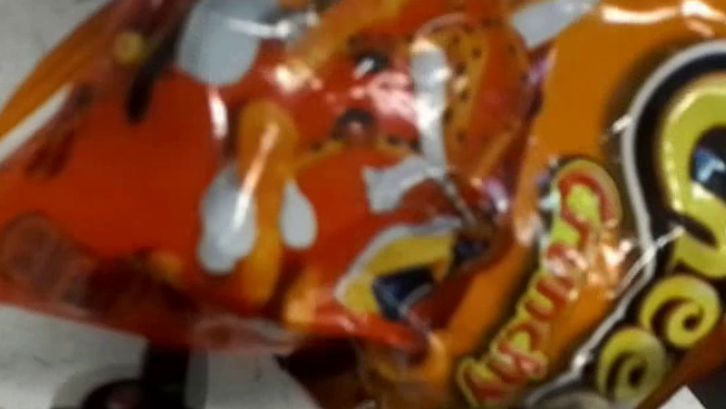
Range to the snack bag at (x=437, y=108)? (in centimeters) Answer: Roughly 11.1 cm.
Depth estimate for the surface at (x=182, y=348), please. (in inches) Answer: Roughly 5.0 in.
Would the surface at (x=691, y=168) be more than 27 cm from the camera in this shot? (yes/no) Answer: No.
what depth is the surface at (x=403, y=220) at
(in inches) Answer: Roughly 4.5 in.
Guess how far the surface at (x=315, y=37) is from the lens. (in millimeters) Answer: Roughly 107 mm.
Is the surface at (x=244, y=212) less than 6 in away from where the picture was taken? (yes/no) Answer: Yes.
